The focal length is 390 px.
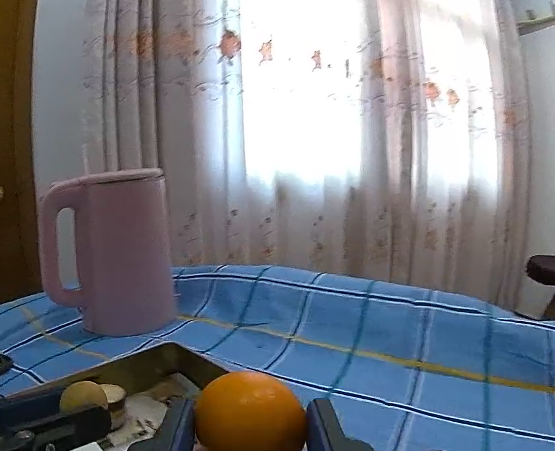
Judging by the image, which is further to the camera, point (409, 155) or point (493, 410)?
point (409, 155)

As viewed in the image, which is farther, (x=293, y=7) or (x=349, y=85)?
(x=349, y=85)

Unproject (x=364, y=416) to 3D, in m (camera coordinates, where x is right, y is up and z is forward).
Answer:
(0.079, -0.162, 0.304)

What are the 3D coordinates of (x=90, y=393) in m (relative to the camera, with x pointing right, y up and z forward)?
(-0.093, -0.080, 0.165)

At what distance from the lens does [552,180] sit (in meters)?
2.042

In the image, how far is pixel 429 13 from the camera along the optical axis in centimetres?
159.6

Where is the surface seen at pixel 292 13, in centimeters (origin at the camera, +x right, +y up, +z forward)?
(6.6, 77.2, 126.3)

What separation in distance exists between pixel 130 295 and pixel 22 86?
0.902 m

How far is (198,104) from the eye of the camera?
3.678 ft

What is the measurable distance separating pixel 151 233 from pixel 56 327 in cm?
19.8

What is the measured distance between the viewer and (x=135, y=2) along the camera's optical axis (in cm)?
96.7

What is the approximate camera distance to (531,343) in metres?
0.346

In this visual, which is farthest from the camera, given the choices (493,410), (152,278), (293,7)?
(293,7)

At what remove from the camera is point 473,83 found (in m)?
1.829

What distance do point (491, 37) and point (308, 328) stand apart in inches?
88.03

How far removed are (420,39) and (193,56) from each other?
1.034 metres

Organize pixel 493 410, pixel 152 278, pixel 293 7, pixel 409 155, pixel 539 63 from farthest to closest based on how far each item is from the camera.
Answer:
pixel 539 63 → pixel 409 155 → pixel 293 7 → pixel 152 278 → pixel 493 410

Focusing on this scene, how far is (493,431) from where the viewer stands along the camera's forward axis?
26.7cm

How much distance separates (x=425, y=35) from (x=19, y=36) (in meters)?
1.618

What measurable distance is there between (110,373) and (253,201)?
988 mm

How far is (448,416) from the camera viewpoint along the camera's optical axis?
297 mm

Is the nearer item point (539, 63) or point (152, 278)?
point (152, 278)

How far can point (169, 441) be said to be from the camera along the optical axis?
8.4 cm
